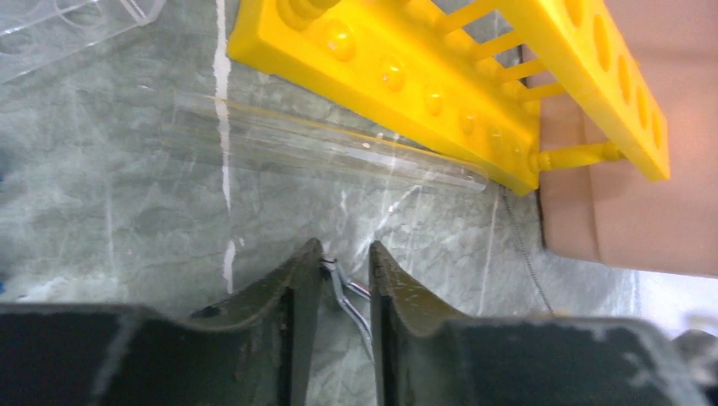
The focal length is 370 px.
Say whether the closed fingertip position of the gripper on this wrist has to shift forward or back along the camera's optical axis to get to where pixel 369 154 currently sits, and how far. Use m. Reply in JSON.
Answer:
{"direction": "forward", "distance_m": 0.028}

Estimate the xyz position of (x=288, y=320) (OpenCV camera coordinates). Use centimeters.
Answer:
(-1.7, 2.8, 8.8)

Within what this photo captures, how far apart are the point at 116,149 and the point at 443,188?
0.163 metres

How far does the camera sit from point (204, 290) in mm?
123

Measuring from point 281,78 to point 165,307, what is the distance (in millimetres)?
95

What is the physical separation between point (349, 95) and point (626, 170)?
203 millimetres

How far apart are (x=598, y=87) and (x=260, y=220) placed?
0.437ft

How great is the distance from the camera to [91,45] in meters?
0.105

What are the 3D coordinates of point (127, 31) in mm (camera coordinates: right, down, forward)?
(-72, -54, 112)

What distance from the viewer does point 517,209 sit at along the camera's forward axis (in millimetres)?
279

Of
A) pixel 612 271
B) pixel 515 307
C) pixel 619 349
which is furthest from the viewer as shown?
pixel 612 271

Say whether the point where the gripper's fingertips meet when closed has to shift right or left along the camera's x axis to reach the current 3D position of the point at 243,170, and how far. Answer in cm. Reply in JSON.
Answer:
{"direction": "left", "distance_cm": 3.6}

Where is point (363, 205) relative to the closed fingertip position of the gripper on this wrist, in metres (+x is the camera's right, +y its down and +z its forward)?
(0.009, -0.018, 0.024)

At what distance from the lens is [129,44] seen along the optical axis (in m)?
0.112

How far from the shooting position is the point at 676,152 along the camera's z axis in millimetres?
219

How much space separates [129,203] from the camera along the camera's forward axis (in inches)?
4.32

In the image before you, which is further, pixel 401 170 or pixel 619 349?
pixel 401 170

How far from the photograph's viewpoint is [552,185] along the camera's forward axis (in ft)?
0.945

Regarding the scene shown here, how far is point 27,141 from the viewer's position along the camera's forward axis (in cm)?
9.5

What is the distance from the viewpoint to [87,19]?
0.345ft

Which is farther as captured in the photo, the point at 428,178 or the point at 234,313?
the point at 428,178

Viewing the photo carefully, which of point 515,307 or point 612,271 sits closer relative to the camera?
point 515,307

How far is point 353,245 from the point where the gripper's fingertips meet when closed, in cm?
1.9

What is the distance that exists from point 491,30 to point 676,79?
119 mm

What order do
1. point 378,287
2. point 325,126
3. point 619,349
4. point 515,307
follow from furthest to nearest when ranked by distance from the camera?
point 515,307 → point 325,126 → point 378,287 → point 619,349

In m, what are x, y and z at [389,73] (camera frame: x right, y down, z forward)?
(0.014, -0.061, 0.169)

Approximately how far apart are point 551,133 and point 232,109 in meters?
0.241
